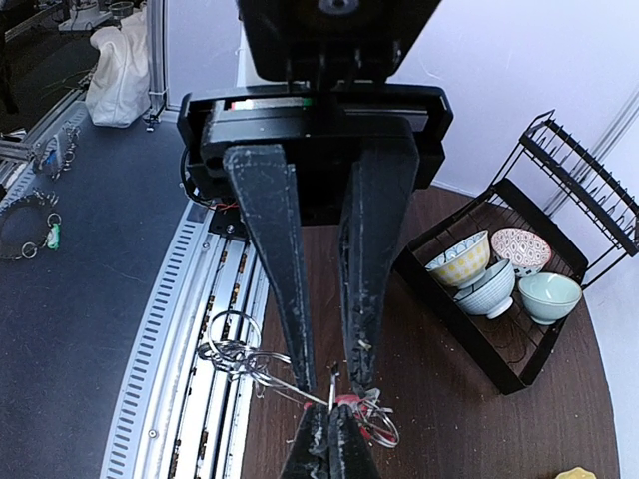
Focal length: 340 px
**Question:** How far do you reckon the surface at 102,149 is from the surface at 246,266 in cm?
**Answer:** Approx. 38.6 cm

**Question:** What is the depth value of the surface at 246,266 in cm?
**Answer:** Approx. 48.2 cm

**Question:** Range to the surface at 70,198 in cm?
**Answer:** Approx. 46.5 cm

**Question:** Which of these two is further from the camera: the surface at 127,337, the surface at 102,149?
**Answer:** The surface at 102,149

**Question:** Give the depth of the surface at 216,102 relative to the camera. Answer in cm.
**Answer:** Approx. 10.7 cm

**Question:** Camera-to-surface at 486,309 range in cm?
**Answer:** Approx. 44.9 cm

